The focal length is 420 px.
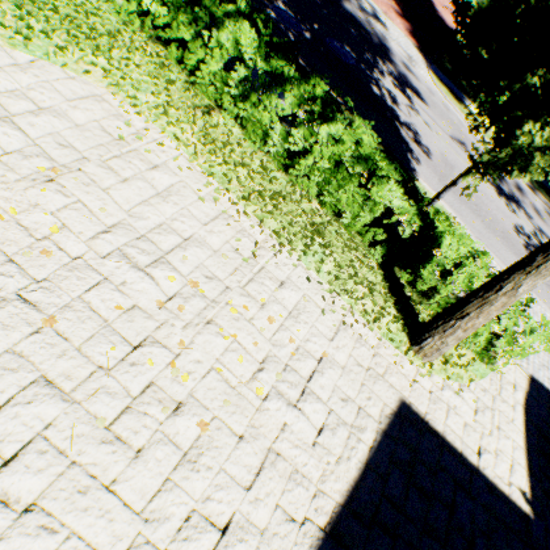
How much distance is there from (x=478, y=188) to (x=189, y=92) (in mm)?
10455

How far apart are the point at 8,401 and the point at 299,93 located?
6063 millimetres

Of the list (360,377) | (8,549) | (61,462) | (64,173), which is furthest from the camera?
(360,377)

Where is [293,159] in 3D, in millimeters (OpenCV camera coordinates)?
(383, -2204, 8105)

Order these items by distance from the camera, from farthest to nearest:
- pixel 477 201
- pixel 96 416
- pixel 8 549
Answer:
pixel 477 201 > pixel 96 416 > pixel 8 549

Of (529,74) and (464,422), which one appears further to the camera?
(529,74)

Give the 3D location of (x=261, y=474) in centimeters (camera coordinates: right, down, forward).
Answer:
(-13, 218, 455)

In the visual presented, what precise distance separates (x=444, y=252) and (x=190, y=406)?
5934 millimetres

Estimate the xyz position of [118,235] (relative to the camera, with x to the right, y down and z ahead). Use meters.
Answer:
(-1.89, -0.48, 5.33)

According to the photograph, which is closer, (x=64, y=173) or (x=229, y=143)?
(x=64, y=173)

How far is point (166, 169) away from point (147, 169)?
29 cm

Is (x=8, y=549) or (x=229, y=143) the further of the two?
(x=229, y=143)

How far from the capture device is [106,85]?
266 inches

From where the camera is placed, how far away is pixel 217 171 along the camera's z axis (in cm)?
703

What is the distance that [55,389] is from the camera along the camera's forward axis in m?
4.02

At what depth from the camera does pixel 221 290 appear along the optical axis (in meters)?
5.68

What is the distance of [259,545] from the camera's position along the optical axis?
4125 millimetres

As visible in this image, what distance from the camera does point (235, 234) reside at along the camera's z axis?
6426mm

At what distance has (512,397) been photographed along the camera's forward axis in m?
8.02

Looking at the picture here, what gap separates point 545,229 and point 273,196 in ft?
44.4

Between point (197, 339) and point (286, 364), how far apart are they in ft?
4.12

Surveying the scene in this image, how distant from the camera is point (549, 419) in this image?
8292 mm

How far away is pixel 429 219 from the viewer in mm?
7677
